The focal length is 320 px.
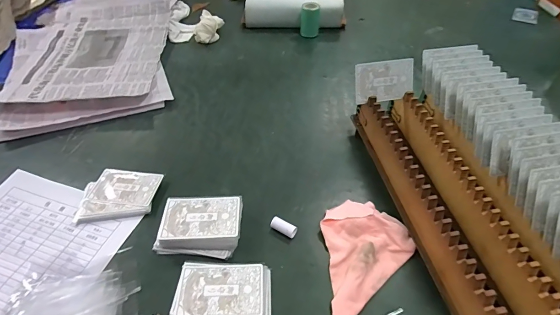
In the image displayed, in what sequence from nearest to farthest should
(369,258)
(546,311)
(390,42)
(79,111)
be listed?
(546,311)
(369,258)
(79,111)
(390,42)

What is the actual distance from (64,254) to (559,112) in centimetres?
74.9

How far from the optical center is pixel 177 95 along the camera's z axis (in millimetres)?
577

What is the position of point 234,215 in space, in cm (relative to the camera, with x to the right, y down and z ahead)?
(-5.2, 6.6, 37.0)

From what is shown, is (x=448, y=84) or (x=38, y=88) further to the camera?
(x=38, y=88)

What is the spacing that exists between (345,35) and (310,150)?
0.386 metres

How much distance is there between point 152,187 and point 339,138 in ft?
0.910

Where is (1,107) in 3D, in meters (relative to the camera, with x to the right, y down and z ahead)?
(-0.478, -0.085, 0.557)

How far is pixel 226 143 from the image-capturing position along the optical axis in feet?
1.611

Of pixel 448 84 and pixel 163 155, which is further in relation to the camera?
pixel 163 155

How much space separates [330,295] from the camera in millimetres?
333

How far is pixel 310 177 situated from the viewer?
17.44 inches

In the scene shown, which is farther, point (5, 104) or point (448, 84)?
point (5, 104)

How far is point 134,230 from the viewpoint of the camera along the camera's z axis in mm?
388

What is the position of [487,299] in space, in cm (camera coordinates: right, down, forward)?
(17.5, 11.9, 27.3)

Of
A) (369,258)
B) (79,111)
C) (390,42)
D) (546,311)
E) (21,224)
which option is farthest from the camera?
(390,42)

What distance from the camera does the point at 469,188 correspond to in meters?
0.351

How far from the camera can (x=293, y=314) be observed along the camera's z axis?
0.322 meters

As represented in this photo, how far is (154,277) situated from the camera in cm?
34.7

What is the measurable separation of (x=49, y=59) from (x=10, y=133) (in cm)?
22.2

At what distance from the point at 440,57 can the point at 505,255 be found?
0.274 m

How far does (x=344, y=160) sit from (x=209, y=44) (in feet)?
1.433

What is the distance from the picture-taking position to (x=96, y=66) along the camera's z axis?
64.2 centimetres
